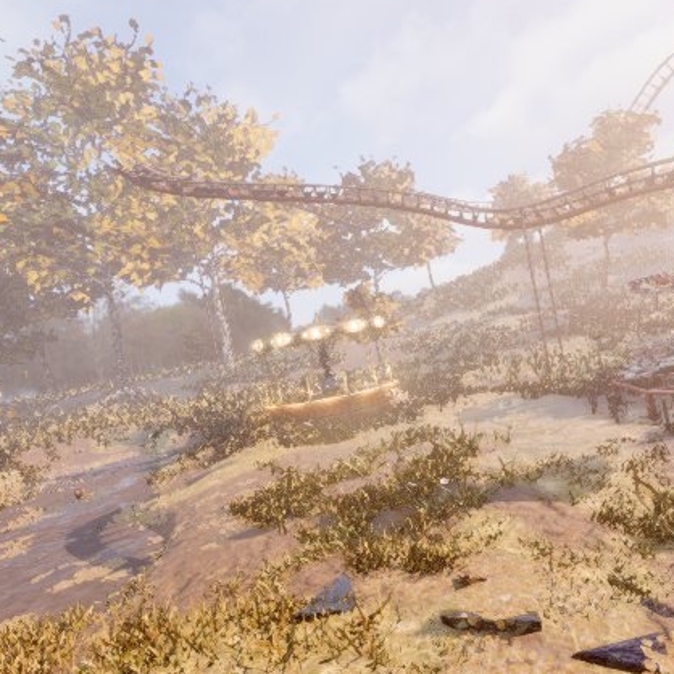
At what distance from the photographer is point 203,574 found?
966 cm

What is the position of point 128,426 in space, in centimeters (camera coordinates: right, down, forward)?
(-1504, 660, 3737)

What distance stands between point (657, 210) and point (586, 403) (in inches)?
1229

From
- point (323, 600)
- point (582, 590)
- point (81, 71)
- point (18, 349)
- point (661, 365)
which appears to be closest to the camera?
point (582, 590)

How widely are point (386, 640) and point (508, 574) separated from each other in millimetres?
2119

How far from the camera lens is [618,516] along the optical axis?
888cm

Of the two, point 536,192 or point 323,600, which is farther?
point 536,192

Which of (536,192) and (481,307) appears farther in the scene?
(536,192)

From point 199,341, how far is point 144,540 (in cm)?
5168

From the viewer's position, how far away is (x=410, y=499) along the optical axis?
11112mm

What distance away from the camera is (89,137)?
2463 inches

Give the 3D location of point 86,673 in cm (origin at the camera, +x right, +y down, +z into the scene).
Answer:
(-330, 446, 666)

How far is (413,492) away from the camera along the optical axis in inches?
448

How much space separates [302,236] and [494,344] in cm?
3384

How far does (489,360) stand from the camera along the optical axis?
36157 millimetres

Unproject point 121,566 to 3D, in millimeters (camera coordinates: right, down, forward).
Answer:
(-5274, 5682, 12513)

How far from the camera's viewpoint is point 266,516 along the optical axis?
12112 mm

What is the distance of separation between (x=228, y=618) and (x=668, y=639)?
5.64 metres

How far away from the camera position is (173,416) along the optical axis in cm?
3633

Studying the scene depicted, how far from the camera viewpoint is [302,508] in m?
11.6

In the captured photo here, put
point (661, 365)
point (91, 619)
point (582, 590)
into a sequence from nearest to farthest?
1. point (582, 590)
2. point (91, 619)
3. point (661, 365)

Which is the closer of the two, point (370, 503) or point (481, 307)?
point (370, 503)

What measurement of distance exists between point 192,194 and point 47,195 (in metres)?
23.7
